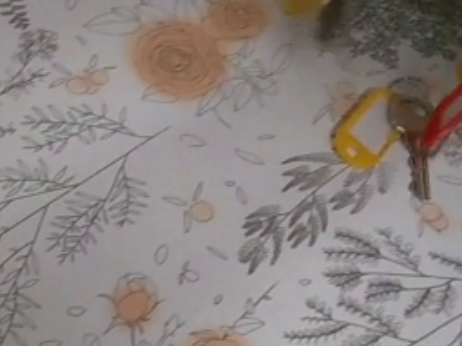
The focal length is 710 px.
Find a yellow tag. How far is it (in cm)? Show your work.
Location: (361, 140)
Edge pixels: (349, 110), (390, 146)
Apparent size = √((390 - 349)² + (146 - 110)²) = 55 px
Real size ≈ 2.4 cm
Depth = focal length × real size / apparent size = 710 × 2.4 / 55 = 31.0 cm
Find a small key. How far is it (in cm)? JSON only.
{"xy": [410, 113], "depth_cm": 31.8}
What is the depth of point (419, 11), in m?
0.355
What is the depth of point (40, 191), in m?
0.277
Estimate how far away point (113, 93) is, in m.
0.304
